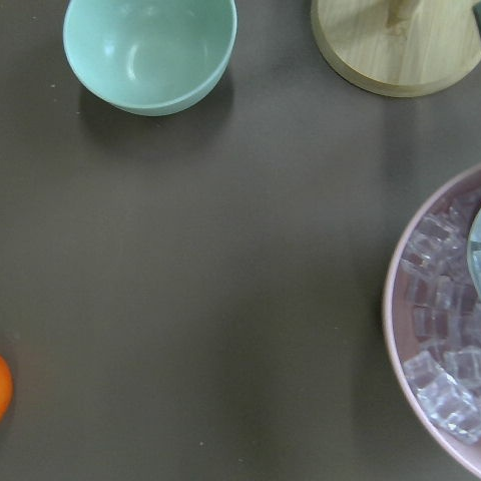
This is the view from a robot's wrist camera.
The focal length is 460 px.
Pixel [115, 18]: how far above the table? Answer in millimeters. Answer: 25 millimetres.
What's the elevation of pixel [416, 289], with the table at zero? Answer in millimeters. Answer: 29 millimetres.
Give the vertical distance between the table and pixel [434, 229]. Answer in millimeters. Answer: 72 millimetres.
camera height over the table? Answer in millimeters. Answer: 374 millimetres.
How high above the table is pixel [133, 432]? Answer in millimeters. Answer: 0 millimetres.
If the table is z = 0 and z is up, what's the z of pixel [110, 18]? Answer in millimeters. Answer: 28 millimetres.
